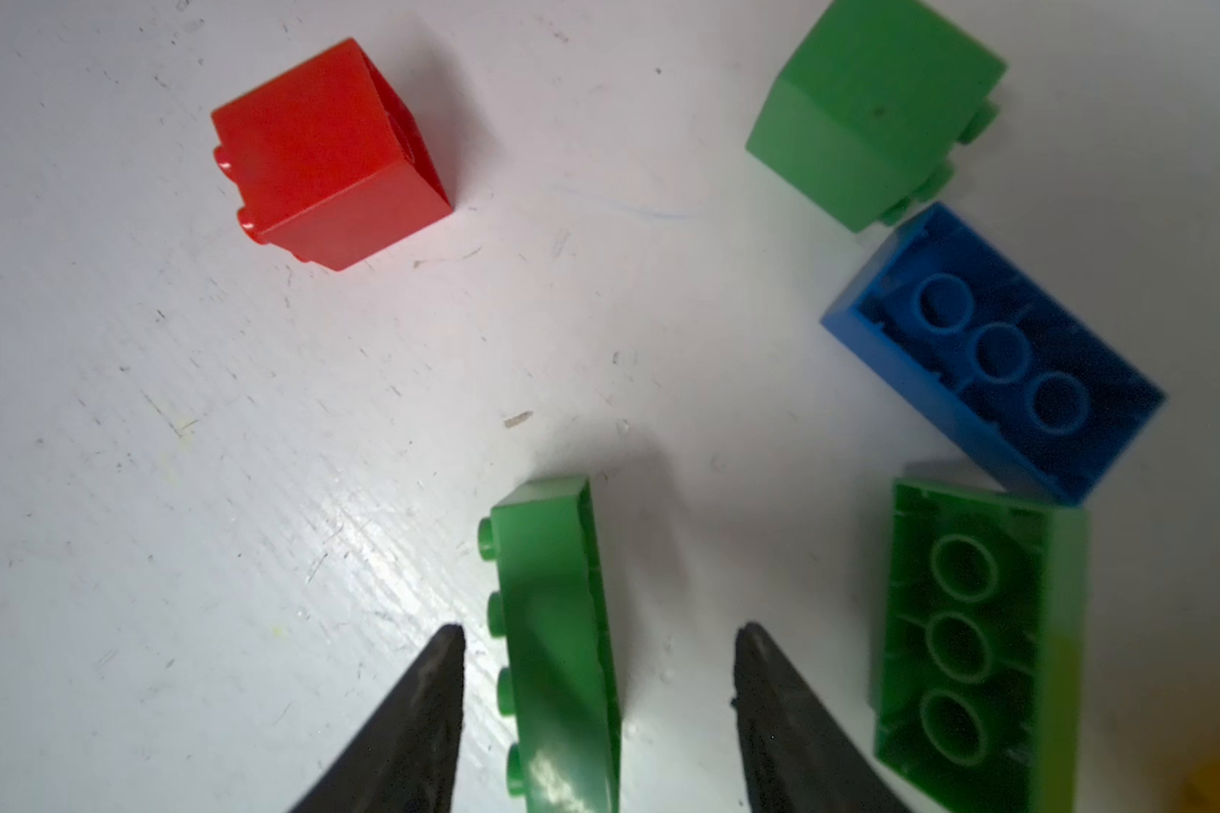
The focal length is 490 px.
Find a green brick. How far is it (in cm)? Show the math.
Position in the image: (883, 86)
Endpoints: (797, 49), (948, 161)
Span in the image = sqrt((948 - 797)^2 + (161 - 49)^2) = 188 px
Physical span ≈ 3.9 cm
Distance from the camera = focal length * physical span / span in the image = 490 * 3.9 / 188 = 10.2 cm
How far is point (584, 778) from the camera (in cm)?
10.7
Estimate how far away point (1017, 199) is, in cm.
13.4
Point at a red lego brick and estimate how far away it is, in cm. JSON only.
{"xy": [324, 159], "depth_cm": 11.3}
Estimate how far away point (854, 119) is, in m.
0.11
